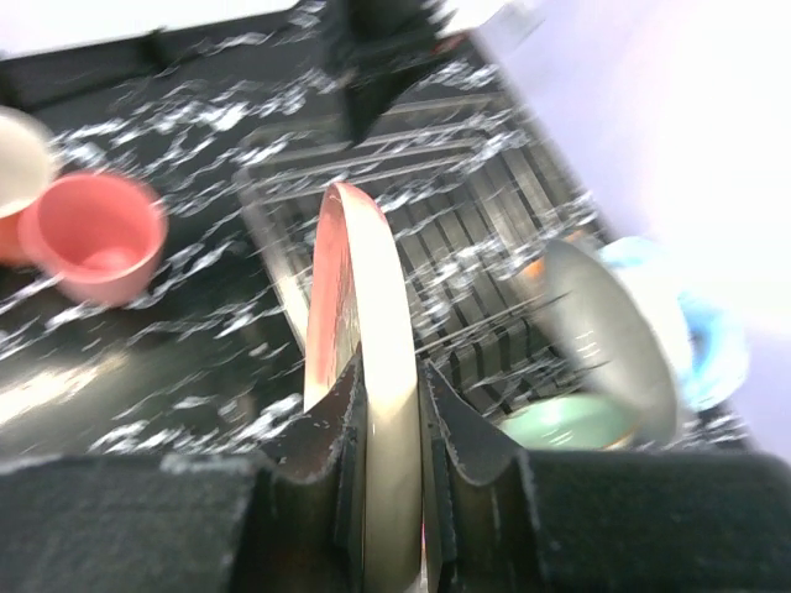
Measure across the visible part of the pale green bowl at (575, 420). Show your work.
Real span ≈ 12.2 cm
Edges: (502, 421), (638, 421)
Apparent span = 638 - 502 = 136 px
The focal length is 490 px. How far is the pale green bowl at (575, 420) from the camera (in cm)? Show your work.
Distance = focal length * real span / apparent span = 490 * 12.2 / 136 = 44.0 cm
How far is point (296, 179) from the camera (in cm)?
51.8
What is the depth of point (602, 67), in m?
0.592
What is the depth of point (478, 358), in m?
0.533
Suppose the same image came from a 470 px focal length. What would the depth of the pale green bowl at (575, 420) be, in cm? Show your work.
Distance = focal length * real span / apparent span = 470 * 12.2 / 136 = 42.2 cm
